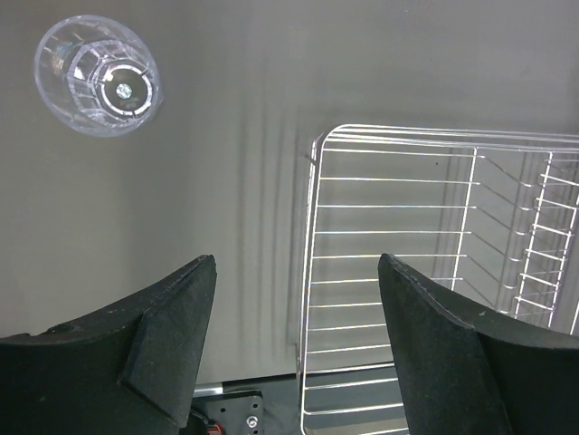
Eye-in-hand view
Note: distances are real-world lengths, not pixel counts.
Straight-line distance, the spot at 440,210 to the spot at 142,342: 0.421 metres.
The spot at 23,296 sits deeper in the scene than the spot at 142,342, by 0.284 metres.
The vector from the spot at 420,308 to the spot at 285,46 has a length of 0.332 metres.
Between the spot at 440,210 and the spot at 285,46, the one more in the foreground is the spot at 285,46.
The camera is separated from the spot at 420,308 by 0.098 metres.
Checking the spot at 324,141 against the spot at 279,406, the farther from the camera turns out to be the spot at 279,406.
